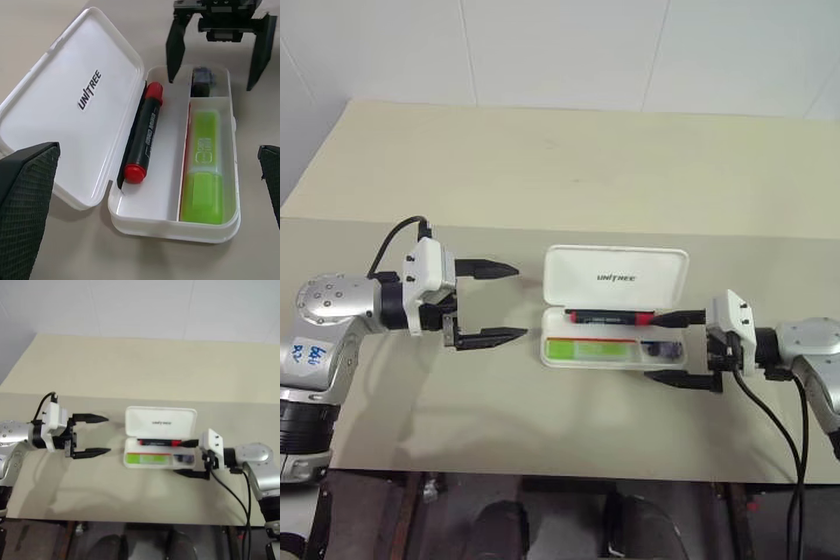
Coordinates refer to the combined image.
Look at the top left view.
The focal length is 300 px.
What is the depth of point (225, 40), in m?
0.300
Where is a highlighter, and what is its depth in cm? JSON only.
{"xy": [204, 166], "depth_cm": 21.9}
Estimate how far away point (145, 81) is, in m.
0.306
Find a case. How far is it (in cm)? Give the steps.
Position in the image: (88, 201)
Edges: (22, 79), (237, 180)
Span in pixels = √((237 − 22)² + (180 − 79)²) = 238 px
Real span ≈ 15.8 cm
Depth = focal length × real span ÷ span in pixels = 300 × 15.8 ÷ 238 = 19.9 cm
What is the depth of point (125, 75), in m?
0.296
